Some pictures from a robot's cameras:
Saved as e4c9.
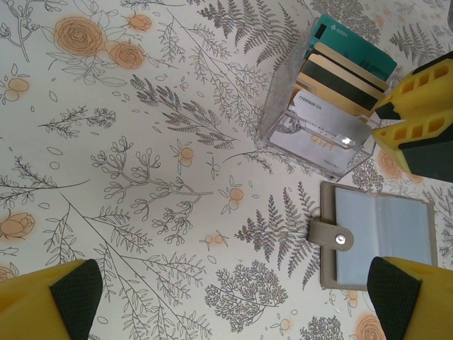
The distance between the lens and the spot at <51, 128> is twenty-one centimetres.
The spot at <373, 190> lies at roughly thirty-two centimetres from the camera.
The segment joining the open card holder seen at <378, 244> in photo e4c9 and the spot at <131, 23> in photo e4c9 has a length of thirty-three centimetres.
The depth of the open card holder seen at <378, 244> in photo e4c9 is twenty-nine centimetres.
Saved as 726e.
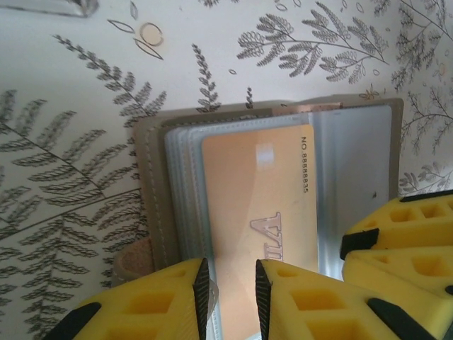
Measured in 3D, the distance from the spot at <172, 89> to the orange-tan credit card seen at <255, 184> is five centimetres.
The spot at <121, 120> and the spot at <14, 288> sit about six centimetres from each other.
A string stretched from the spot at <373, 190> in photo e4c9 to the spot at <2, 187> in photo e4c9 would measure thirty-five centimetres.
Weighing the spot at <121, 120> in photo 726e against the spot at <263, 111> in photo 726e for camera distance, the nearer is the spot at <121, 120> in photo 726e.
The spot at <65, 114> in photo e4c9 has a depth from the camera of twenty-two centimetres.
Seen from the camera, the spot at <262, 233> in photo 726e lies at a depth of eleven centimetres.
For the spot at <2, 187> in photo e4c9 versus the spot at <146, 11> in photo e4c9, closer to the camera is the spot at <2, 187> in photo e4c9.
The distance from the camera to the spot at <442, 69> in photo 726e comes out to twenty centimetres.
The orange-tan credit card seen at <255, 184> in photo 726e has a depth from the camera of eleven centimetres.
